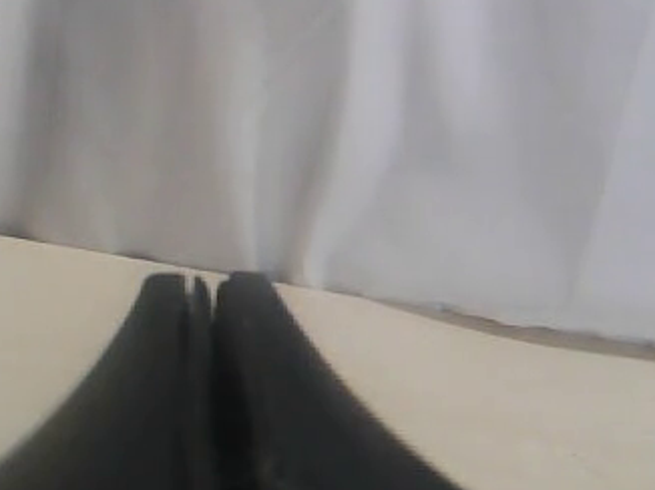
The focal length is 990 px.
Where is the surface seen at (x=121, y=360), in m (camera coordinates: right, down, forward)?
(-0.019, 0.011, 0.092)

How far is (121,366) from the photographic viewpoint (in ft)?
0.301

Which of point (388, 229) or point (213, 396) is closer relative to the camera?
point (213, 396)

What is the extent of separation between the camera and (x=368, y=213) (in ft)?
2.245

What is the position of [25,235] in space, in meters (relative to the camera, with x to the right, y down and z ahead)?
(-0.222, -0.005, 0.713)

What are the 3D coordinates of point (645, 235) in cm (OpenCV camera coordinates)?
(20.7, -0.8, 68.3)

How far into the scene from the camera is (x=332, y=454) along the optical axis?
0.079m

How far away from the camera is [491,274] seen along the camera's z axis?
698 millimetres

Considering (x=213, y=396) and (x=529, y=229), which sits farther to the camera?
(x=529, y=229)

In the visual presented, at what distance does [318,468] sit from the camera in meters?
0.076

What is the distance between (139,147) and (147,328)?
59.2cm

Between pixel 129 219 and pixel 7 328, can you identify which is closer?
pixel 7 328

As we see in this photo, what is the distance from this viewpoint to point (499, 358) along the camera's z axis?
0.676 meters

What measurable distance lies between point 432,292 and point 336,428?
2.060 feet

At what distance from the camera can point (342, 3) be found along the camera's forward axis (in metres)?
0.624

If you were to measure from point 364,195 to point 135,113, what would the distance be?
0.167 m

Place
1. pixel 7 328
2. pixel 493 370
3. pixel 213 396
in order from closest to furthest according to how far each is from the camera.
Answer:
pixel 213 396 → pixel 7 328 → pixel 493 370

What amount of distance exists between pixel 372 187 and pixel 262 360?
0.584 metres

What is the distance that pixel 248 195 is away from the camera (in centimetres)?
67.7

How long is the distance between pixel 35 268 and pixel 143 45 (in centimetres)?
17.1

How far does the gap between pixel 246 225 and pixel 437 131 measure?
145 millimetres

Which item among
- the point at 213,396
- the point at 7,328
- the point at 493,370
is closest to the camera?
the point at 213,396

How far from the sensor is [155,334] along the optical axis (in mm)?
98
